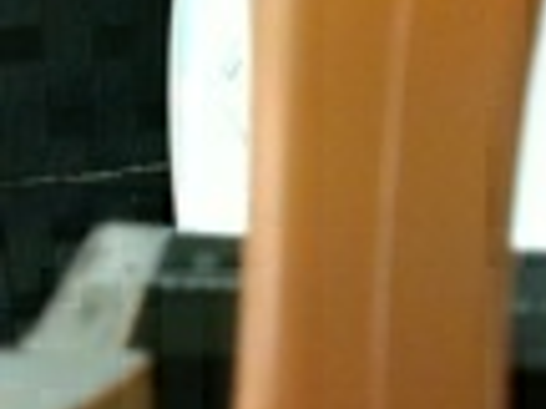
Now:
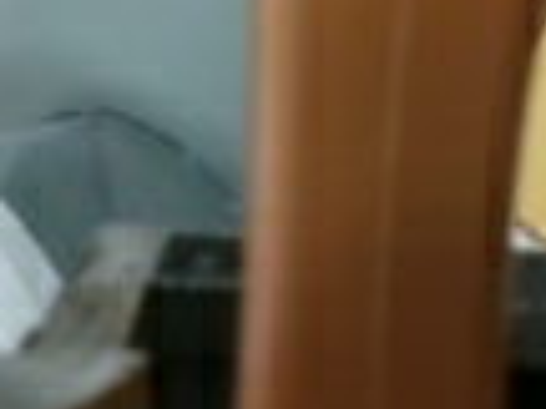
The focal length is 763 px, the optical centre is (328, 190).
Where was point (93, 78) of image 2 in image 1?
out of view
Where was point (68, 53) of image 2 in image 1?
out of view
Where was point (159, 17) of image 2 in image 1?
out of view
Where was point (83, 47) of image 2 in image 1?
out of view
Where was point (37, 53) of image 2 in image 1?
out of view
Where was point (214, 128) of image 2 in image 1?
out of view
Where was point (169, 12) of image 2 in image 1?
out of view
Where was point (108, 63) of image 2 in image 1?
out of view
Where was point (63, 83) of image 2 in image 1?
out of view
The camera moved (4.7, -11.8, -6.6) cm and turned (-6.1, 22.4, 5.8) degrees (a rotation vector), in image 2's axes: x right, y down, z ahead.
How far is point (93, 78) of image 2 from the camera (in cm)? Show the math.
Same point in image 1: out of view, so can't triangulate
Depth ≈ 30.2 cm
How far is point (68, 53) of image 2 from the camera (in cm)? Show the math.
Same point in image 1: out of view, so can't triangulate
Depth ≈ 30.5 cm
